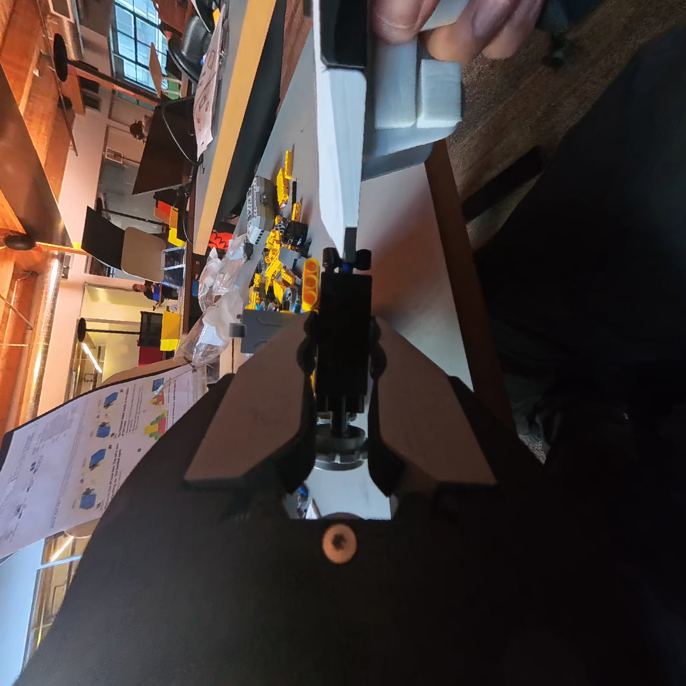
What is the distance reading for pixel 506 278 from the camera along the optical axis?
0.294m

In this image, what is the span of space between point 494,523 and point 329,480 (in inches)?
9.40

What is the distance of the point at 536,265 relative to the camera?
10.28 inches

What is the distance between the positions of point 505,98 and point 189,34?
852 mm

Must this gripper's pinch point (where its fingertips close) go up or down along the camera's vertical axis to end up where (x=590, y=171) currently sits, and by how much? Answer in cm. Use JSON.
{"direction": "up", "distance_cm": 10.8}

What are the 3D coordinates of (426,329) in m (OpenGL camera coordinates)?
(0.053, 0.009, -0.185)

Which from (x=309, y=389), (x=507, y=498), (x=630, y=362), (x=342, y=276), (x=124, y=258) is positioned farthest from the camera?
(x=124, y=258)

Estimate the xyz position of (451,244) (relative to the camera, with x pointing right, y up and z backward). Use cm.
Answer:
(6.9, 6.3, -18.3)

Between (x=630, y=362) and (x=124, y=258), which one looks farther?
(x=124, y=258)

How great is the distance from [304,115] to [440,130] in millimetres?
365

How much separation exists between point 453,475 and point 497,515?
10 mm

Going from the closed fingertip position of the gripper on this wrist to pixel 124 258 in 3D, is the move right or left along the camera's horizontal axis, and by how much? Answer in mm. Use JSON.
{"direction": "left", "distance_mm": 1336}

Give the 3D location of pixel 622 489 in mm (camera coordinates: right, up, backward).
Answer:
(204, -107, -210)

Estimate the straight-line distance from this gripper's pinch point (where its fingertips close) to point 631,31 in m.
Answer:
1.031

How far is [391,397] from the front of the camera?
0.085m

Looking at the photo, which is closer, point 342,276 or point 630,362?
point 342,276

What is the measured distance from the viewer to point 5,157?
3948 millimetres

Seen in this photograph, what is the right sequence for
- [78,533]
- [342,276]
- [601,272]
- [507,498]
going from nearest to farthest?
[507,498] < [342,276] < [601,272] < [78,533]

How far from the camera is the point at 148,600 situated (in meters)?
0.043

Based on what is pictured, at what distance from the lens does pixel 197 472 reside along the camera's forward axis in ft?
0.213

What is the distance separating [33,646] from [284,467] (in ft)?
25.643

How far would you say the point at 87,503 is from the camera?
49.7cm

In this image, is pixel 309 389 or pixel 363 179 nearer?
pixel 309 389

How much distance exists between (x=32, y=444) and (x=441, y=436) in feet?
2.940

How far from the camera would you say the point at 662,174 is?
0.166 m

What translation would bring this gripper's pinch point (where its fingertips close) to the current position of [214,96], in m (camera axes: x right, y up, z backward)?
(-0.232, 0.430, -0.368)

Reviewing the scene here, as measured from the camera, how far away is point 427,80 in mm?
109
